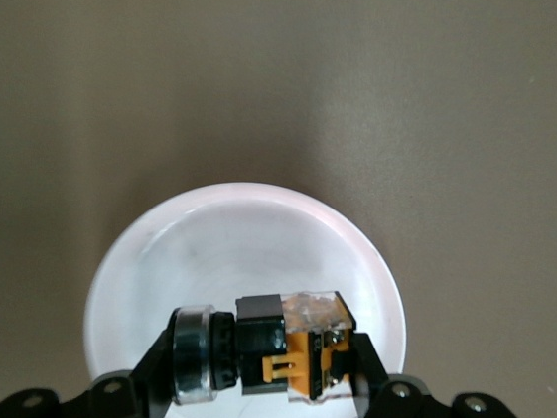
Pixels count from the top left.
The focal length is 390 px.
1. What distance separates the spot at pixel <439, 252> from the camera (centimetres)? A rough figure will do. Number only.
23
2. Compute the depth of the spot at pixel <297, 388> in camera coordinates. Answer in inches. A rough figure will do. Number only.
5
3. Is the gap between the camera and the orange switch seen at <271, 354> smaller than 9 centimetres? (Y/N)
N
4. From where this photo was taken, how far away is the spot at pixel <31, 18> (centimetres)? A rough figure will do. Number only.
22
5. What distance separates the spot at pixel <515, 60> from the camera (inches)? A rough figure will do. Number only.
8
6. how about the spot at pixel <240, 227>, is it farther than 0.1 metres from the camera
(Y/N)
Y
